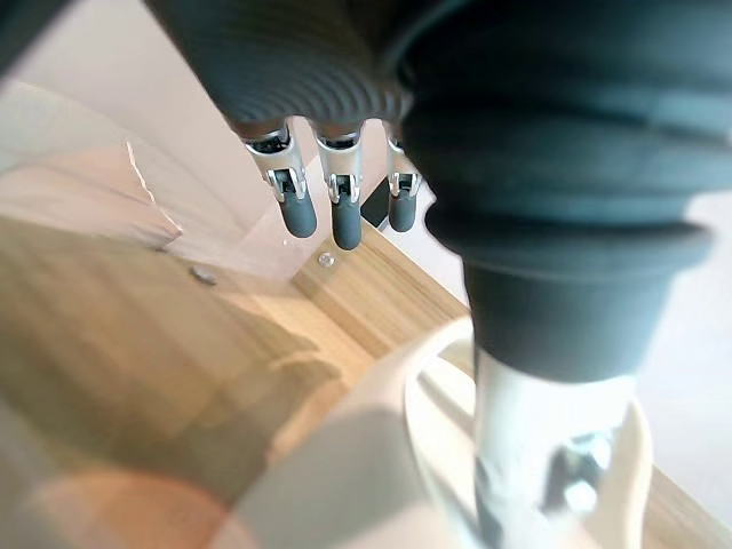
how far apart point <117, 140> and point <222, 491>
I need it in cm. Roughly is fine. Say it as you would aloud.
Answer: one hundred three centimetres
Length of the straight line joining point <145, 203> and point <511, 307>? I need it in cm. Roughly is fine. Say it as you would aloud.
Answer: eighty-nine centimetres
Based on this photo, what's the distance between point <485, 209> and point <491, 471>? I need it in cm. Roughly is fine. Say it as you would aloud.
Answer: nine centimetres
Which one is more in the foreground, point <491, 471> or point <222, 491>?
Answer: point <222, 491>
Estimate the distance between the camera and point <574, 467>. I need it in cm. Roughly is fine. Say it as you would aloud.
Answer: eleven centimetres
what is distance of point <511, 307> to the camera
I need it in cm. Roughly is fine. Say it as you would aloud.
Answer: seven centimetres
Distance of point <145, 203> from camera < 200 centimetres?
Answer: yes
quick q: point <117, 140> farther from cam than point <485, 209>?
Answer: yes
